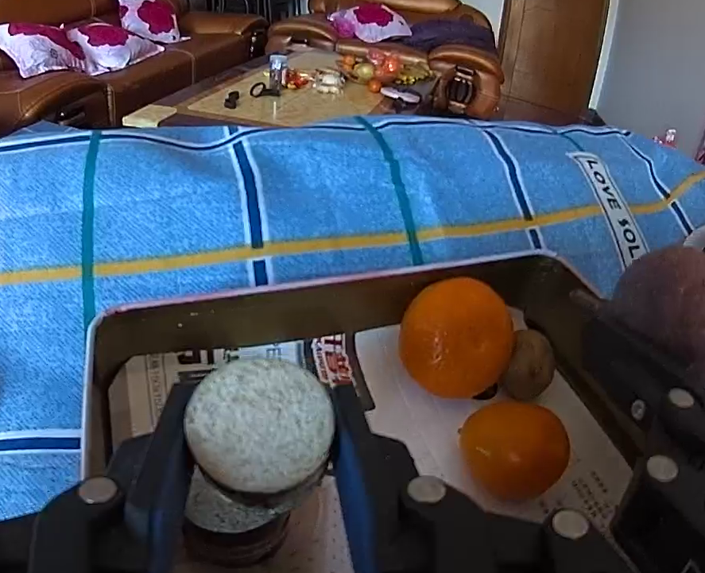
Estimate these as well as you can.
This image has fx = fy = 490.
Query: What's the camera's distance to point <277, 34>?
Result: 288.5 cm from the camera.
Query: Distance of point <560, 3> relative to point <575, 238>?
Result: 409.4 cm or so.
Query: distance from camera to point <207, 193>?
Result: 21.6 cm from the camera.
Query: Roughly how much farther back than point <402, 405> is point <575, 238>?
Result: Around 8.0 cm deeper.
Query: distance from camera to point <420, 183>?
Result: The depth is 25.4 cm.
Query: Camera-to-point <581, 269> range?
Result: Somewhere near 26.5 cm.
Query: At what distance from the camera does point <560, 3> appear?
Result: It's roughly 325.8 cm from the lens.
Query: Estimate the real-world distance between point <207, 193> and point <402, 405>.
Result: Looks like 12.9 cm.
